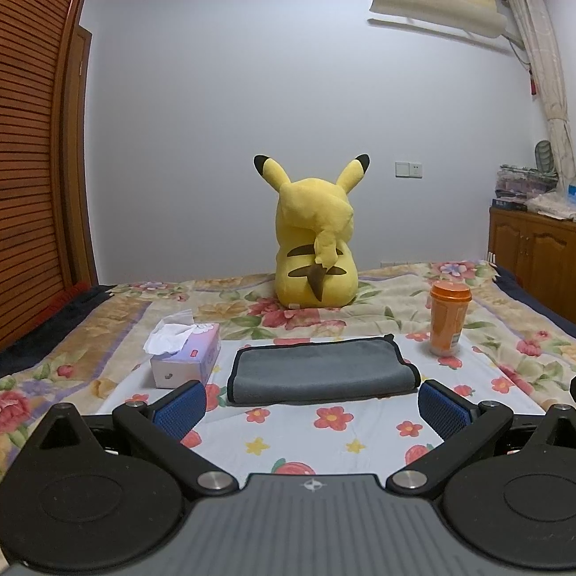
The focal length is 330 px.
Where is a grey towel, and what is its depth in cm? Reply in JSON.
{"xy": [323, 370], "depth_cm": 51.4}
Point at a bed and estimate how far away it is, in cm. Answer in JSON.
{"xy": [546, 319], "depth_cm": 71.1}
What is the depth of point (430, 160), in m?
1.656
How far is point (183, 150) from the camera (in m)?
1.514
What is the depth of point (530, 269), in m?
1.400
